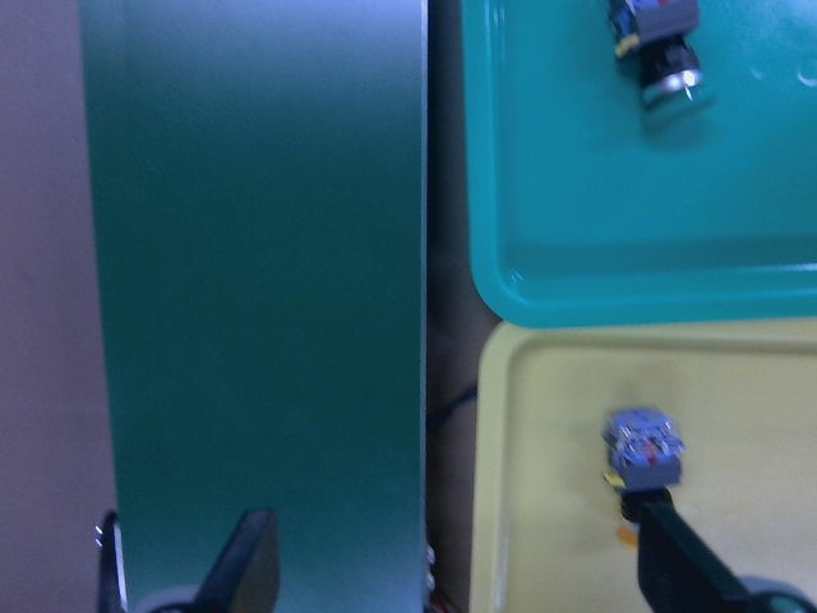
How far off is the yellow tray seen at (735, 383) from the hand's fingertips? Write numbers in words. Two hundred fifty-seven millimetres.
